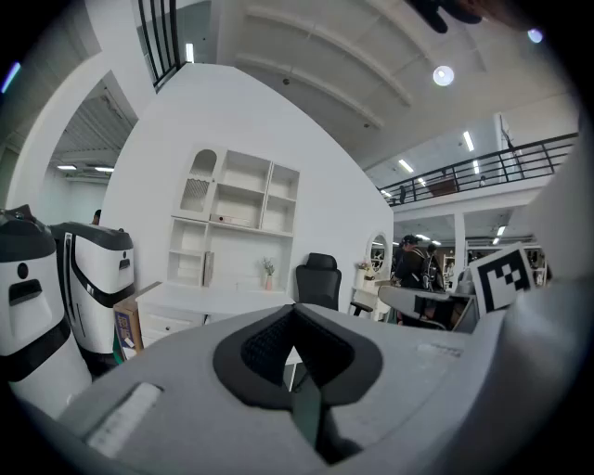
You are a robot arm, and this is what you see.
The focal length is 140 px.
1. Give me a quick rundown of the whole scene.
A wide fisheye view shows a large white room with a white shelving unit and desk against the wall, plus a black office chair. Two white-and-black machines stand on the left, and on the right there are people and a black-and-white marker panel under a railed upper level. A gripper with dark jaws fills the bottom of the frame.
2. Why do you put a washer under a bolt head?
It spreads the clamping load over a larger area and protects the surface from damage.
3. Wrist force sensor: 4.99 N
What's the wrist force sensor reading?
The wrist force sensor reads 4.99 N.
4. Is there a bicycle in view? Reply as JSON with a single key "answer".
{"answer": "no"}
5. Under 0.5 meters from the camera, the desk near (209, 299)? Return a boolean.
false
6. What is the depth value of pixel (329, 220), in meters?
1.70 meters
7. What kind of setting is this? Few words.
Large indoor space with white walls
